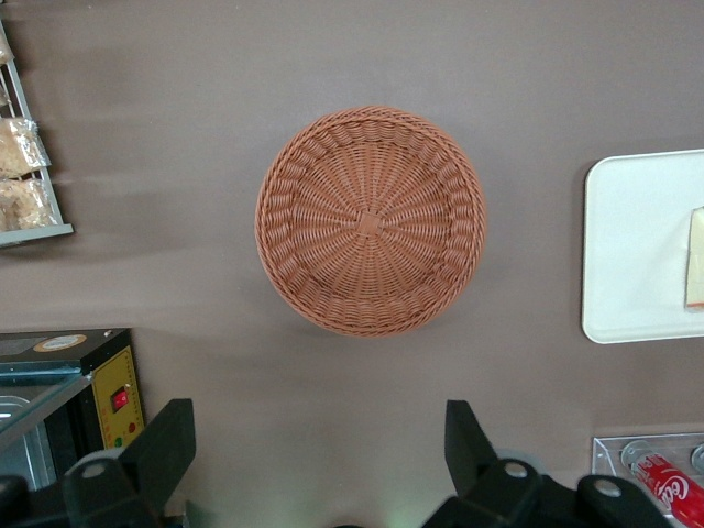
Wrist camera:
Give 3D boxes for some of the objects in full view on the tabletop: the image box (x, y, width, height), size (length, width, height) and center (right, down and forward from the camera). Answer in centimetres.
round wicker basket: [255, 107, 231, 230]; [28.2, 28.0, 5.9]; [2.3, -5.0, 56.7] cm

